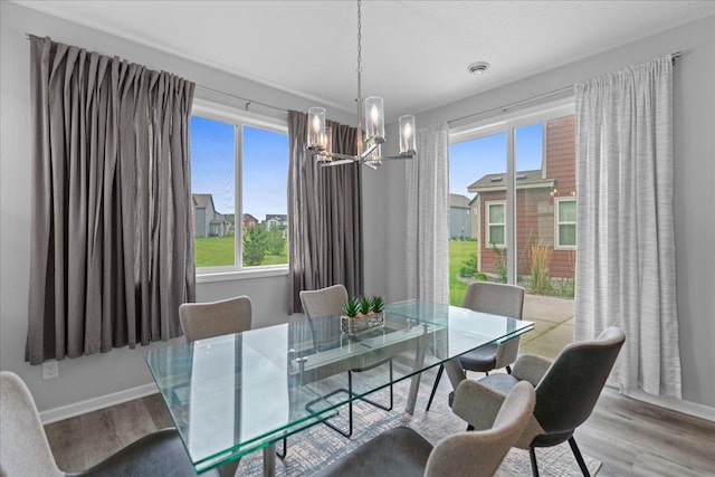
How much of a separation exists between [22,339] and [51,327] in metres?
0.18

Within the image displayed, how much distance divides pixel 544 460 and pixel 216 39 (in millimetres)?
3500

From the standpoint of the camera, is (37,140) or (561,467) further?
(37,140)

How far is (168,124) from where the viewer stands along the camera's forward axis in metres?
2.71

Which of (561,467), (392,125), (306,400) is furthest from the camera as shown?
(392,125)

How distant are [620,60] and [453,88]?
1.35 meters

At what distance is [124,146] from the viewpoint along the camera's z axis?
8.27 ft

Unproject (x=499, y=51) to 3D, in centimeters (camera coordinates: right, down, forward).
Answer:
(114, -149, 280)

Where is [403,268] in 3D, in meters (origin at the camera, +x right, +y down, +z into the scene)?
(0.57, 0.37, 4.34)

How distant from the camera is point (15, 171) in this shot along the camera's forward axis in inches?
88.4

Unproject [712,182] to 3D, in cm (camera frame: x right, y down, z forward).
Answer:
(236, -37, 233)

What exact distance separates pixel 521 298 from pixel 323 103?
2.81 metres

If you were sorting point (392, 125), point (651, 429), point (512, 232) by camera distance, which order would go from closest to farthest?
point (651, 429), point (512, 232), point (392, 125)

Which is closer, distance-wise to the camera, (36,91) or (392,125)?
(36,91)

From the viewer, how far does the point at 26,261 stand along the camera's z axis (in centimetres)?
228

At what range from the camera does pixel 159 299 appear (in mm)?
2676

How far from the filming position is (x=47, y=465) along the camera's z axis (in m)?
1.05

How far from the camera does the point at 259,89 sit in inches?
133

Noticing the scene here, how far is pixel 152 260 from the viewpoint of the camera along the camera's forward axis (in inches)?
104

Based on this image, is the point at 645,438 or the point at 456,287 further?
the point at 456,287

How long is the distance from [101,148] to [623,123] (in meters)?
3.75

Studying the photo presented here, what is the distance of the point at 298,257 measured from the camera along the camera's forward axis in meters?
3.52

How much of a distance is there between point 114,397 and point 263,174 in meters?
2.24
